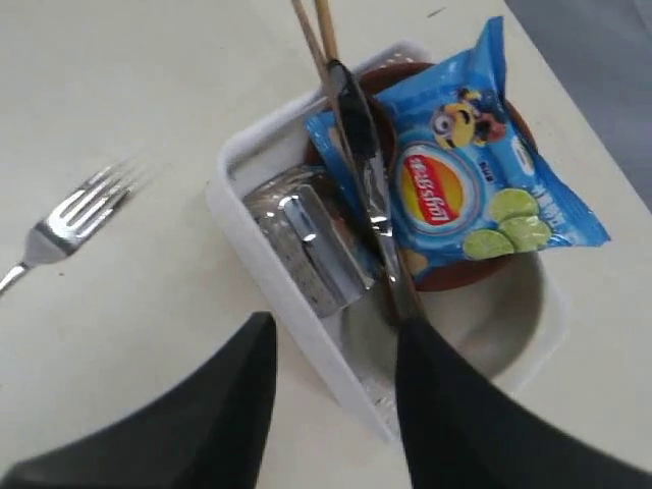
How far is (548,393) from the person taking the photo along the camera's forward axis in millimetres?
431

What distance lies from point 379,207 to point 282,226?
0.057 meters

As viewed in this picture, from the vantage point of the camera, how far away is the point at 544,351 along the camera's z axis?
0.301 metres

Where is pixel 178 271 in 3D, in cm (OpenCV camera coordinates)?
(-9.0, 2.9, 31.0)

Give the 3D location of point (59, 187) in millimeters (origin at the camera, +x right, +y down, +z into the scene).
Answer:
(-151, -21, 288)

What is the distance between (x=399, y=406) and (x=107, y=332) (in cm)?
22.9

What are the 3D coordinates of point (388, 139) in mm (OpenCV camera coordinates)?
(36, -48, 281)

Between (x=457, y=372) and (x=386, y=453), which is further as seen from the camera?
(x=386, y=453)

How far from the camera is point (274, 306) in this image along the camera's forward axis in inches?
12.57

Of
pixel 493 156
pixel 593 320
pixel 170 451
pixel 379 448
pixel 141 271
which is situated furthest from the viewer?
pixel 593 320

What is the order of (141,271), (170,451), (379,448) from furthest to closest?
(379,448) → (141,271) → (170,451)

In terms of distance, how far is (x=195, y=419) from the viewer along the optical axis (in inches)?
2.79

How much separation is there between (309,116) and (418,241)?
101 millimetres

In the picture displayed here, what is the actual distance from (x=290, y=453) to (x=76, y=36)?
0.291 meters

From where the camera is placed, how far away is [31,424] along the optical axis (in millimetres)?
272

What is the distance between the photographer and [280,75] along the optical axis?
351 mm

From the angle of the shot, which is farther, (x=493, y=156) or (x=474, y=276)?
(x=474, y=276)

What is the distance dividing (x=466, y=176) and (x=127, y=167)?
197mm

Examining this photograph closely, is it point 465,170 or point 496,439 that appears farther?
point 465,170

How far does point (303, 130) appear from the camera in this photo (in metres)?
0.336

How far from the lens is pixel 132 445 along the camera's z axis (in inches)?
2.46

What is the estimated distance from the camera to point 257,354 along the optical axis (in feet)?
0.309

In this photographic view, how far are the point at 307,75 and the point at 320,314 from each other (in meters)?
0.171
